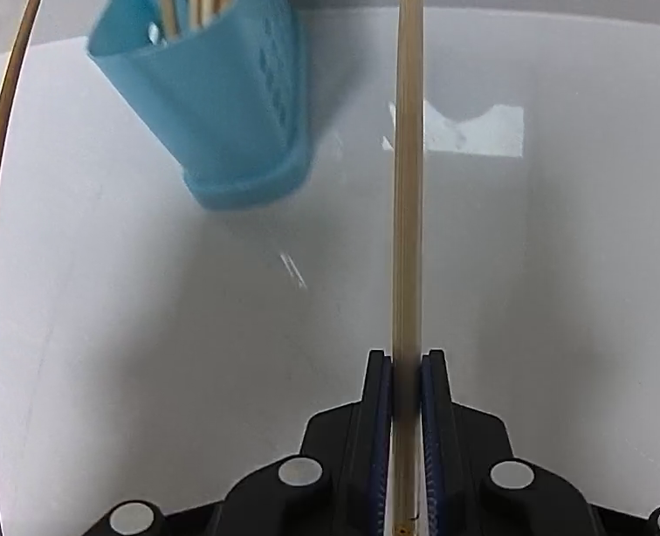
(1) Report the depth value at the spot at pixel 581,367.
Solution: The depth is 23.6 centimetres.
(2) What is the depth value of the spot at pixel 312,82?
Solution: Roughly 34.7 centimetres.
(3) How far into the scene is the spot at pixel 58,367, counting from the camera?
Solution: Close to 30.4 centimetres.
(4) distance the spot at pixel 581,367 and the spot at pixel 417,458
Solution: About 15.2 centimetres, straight-line.
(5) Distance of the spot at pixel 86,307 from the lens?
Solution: Looks like 31.7 centimetres.
